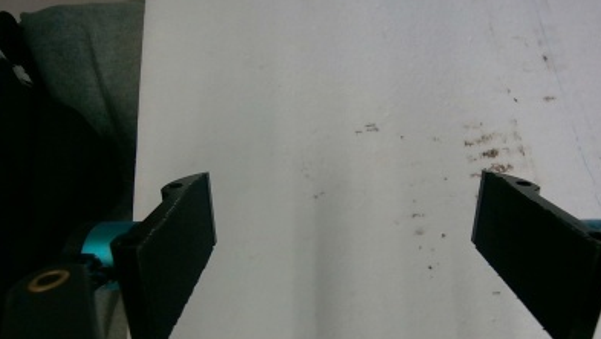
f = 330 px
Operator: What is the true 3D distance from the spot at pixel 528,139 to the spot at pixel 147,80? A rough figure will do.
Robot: Roughly 27 cm.
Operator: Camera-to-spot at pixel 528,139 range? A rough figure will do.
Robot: Roughly 22 cm.
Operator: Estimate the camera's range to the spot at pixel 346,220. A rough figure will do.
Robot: Roughly 21 cm.
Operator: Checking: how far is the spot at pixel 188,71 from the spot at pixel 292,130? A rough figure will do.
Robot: Roughly 9 cm.
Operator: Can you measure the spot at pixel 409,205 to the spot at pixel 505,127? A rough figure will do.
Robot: Roughly 9 cm.
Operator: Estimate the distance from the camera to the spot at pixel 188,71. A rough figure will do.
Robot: Roughly 25 cm.
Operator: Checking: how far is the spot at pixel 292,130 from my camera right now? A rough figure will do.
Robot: Roughly 23 cm.
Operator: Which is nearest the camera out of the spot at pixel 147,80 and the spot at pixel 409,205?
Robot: The spot at pixel 409,205.
